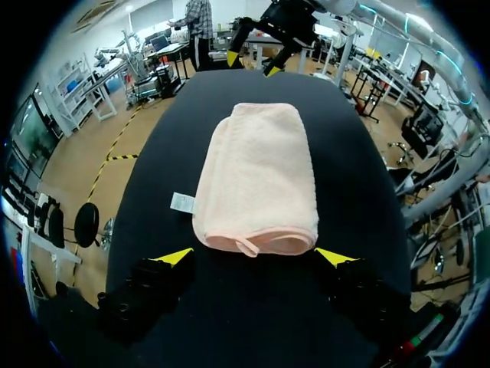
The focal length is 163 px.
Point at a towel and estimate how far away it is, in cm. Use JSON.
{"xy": [256, 176], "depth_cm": 26.7}
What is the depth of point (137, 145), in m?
1.35
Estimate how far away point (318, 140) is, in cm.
37.7
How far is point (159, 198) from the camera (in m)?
0.29
